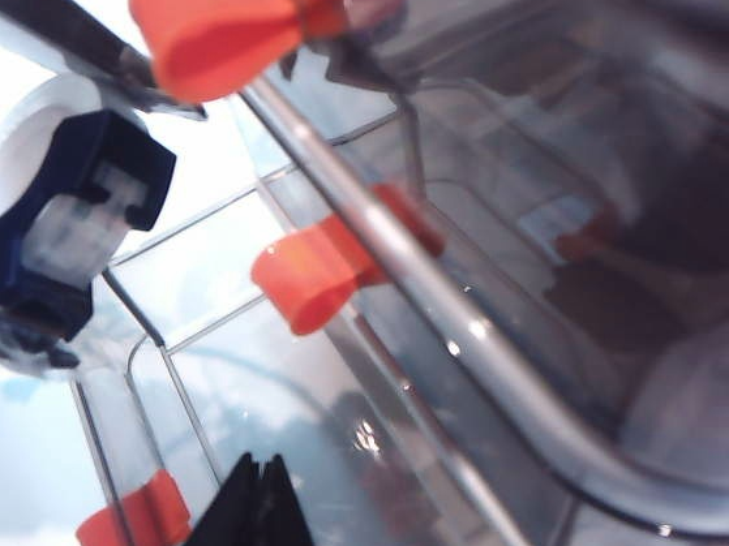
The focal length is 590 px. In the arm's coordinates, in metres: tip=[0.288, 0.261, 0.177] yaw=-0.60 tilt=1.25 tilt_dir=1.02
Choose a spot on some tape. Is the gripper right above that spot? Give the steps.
Tape: at (9, 177)
Spot straight below the gripper: below the image
Gap right in the image ≈ -0.044 m
Gap up in the image ≈ 0.045 m
Image right, in the arm's axes = (cos(yaw), sin(yaw)) = (cos(-0.60), sin(-0.60)) = (0.825, -0.565)
Image up, in the arm's axes = (-sin(yaw), cos(yaw)) = (0.565, 0.825)
Move = gap right * image right + gap up * image up = -0.044 * (0.825, -0.565) + 0.045 * (0.565, 0.825) = (-0.011, 0.062) m
New position = tip + move = (0.288, 0.261) + (-0.011, 0.062) = (0.277, 0.323) m
Length of the move = sqrt((-0.011)^2 + 0.062^2) = 0.063 m
Lined up (within 0.02 m)? 0.063 >= 0.02, so no
